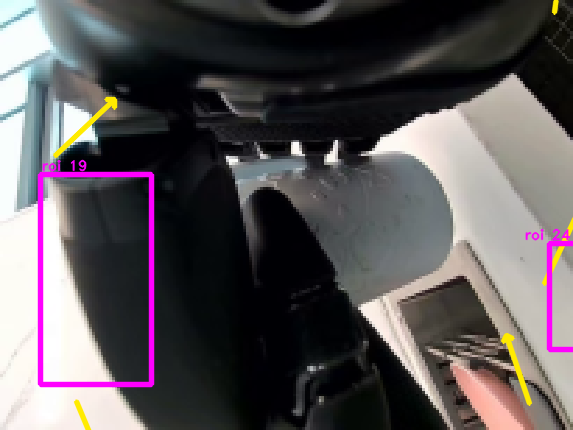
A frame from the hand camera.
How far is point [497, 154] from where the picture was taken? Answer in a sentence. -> The distance between the camera and point [497, 154] comes out to 0.145 m.
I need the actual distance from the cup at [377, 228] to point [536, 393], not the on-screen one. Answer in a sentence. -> Taking depth into account, the cup at [377, 228] and point [536, 393] are 0.182 m apart.
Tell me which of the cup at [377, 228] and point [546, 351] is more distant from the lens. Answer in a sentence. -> Of the cup at [377, 228] and point [546, 351], the camera is farther from point [546, 351].
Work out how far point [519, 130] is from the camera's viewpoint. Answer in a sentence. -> The distance from the camera to point [519, 130] is 0.141 m.
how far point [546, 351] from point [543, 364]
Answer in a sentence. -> Point [543, 364] lies at a distance from point [546, 351] of about 0.013 m.
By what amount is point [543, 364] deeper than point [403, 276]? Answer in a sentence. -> Compared with point [403, 276], point [543, 364] is farther from the lens by 0.059 m.
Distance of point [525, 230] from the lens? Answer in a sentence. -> Judging by eye, point [525, 230] is 0.144 m from the camera.
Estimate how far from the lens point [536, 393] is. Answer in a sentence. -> Measured from the camera, point [536, 393] is 0.171 m away.
